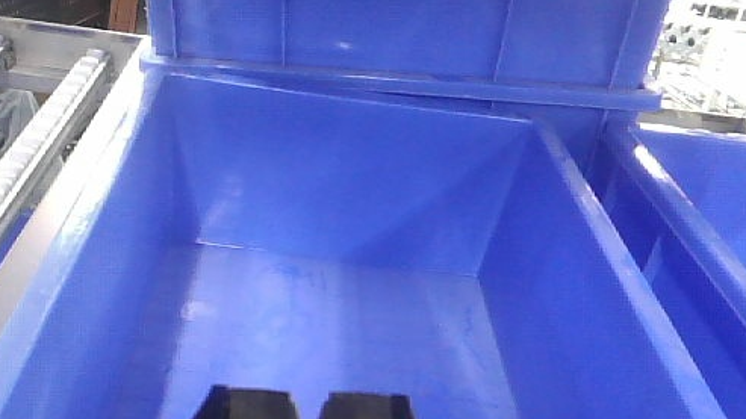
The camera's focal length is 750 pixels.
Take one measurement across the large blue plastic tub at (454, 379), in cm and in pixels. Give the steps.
True size ≈ 34.8 cm
Edge pixels: (12, 317), (724, 417)
Apparent size = √((724 - 12)² + (417 - 317)²) = 719 px
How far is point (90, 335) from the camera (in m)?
0.458
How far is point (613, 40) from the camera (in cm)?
64.1
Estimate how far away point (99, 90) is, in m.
1.068
